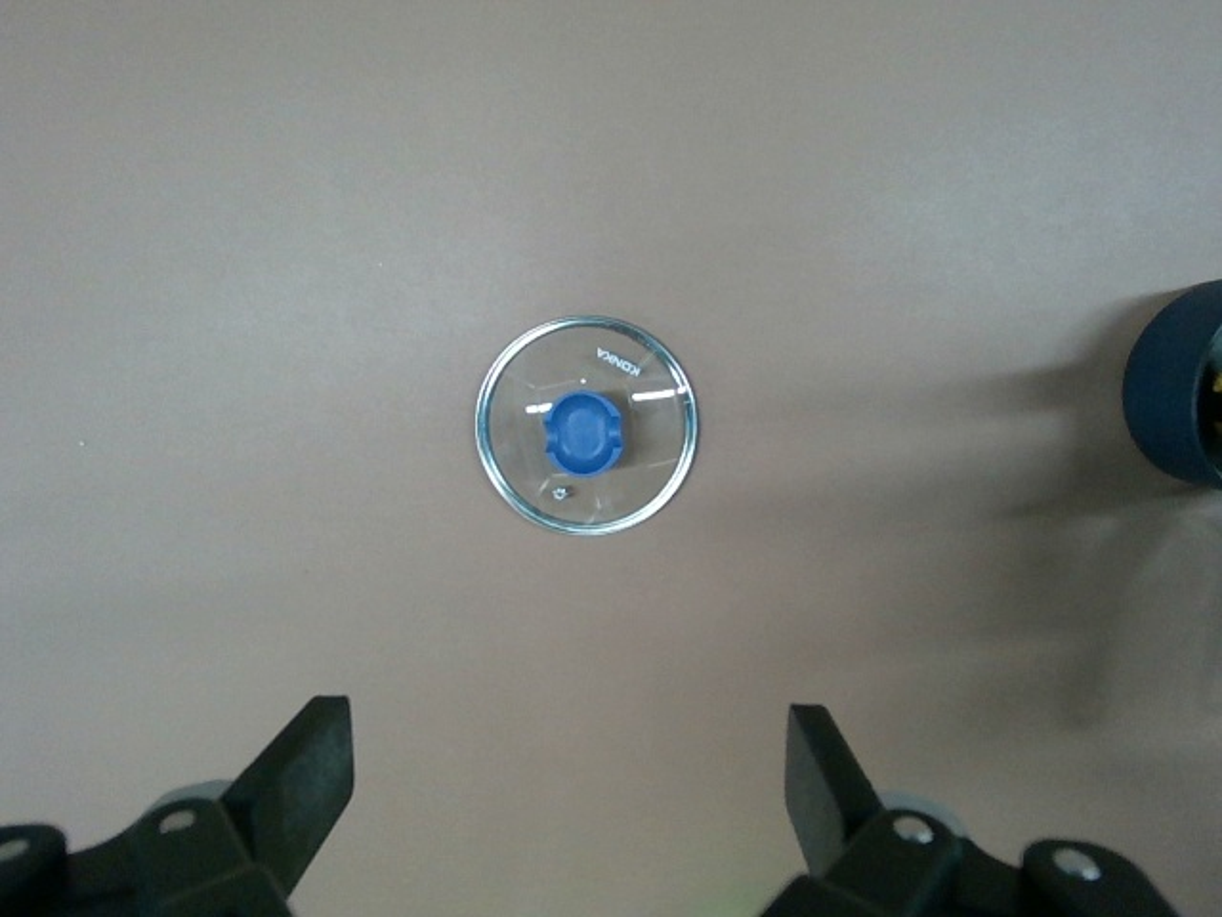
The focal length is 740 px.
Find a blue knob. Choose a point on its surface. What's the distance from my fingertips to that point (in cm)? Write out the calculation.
Where the fingertips would meet: at (570, 746), depth ≈ 16.4 cm
Blue knob: at (583, 425), depth ≈ 52.9 cm
Forward = object depth − fingertip depth = 52.9 − 16.4 = 36.5 cm
Right of the fingertips ≈ -1.4 cm
Down from the fingertips ≈ -9.2 cm
Distance = √(forward² + right² + down²) = √(36.5² + (-1.4)² + (-9.2)²) = 37.7 cm
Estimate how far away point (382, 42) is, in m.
0.541
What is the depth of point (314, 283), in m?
0.571
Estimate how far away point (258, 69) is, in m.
0.546
